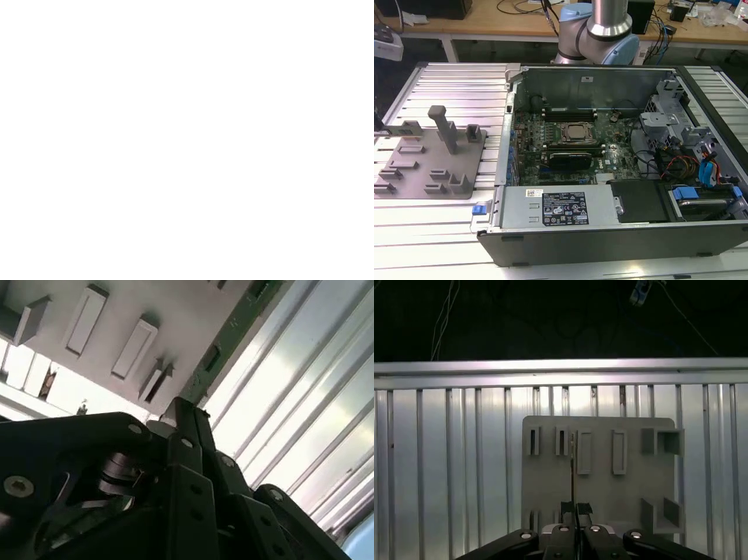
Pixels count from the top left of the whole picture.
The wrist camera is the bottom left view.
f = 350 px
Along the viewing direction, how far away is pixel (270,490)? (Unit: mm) 127mm
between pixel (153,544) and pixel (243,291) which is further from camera pixel (243,291)
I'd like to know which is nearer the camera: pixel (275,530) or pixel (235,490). pixel (275,530)
